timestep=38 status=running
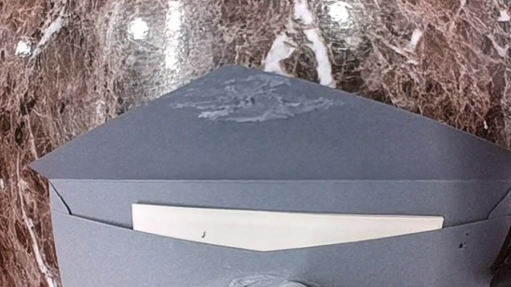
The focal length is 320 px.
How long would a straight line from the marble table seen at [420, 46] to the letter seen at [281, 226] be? About 9 centimetres
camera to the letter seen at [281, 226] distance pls About 12 centimetres
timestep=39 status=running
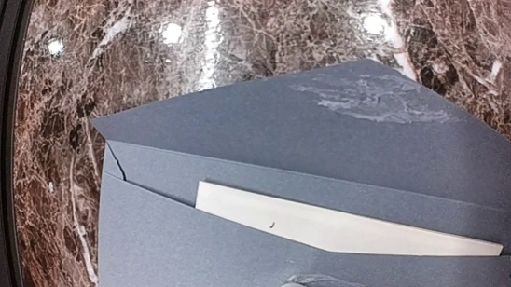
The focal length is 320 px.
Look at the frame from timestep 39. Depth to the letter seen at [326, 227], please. About 12 centimetres
